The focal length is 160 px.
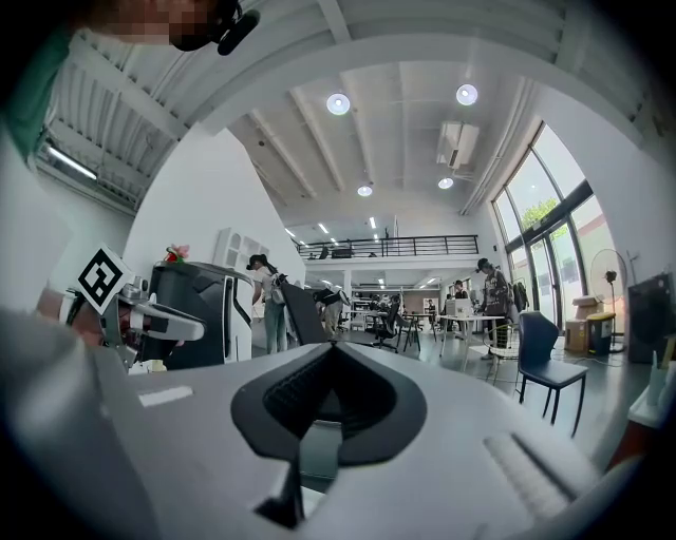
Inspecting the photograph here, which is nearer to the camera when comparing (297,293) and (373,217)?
(297,293)

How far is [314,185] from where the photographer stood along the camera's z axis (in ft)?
20.130

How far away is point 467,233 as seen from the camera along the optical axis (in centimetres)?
468.0

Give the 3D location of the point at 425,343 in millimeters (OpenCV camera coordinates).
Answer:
(2123, 1864, 3271)

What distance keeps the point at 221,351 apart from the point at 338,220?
609.3 centimetres

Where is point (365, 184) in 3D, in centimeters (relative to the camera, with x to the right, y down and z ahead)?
(121.0, -320.9, 588.4)

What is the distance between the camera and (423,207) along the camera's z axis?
5.397m

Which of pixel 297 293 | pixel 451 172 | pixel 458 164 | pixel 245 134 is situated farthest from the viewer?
pixel 451 172

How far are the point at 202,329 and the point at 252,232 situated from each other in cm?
307.6

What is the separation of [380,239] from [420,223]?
1.651m

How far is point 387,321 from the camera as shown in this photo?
2.808 m

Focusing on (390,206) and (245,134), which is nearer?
(245,134)

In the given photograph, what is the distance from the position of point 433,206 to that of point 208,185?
6620 mm

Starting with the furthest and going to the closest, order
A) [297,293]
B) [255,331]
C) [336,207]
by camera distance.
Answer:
[336,207] → [255,331] → [297,293]

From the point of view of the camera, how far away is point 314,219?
6.523 meters

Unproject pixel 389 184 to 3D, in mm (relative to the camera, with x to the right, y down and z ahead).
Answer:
(2092, -3151, 5663)

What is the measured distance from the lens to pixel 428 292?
16.879ft

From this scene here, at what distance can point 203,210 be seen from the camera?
185.6 cm

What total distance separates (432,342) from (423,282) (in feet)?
8.807

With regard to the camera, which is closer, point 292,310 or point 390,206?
point 292,310

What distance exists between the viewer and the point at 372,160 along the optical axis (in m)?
4.846

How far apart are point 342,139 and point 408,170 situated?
8.114 ft

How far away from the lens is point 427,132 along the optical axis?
11.393ft
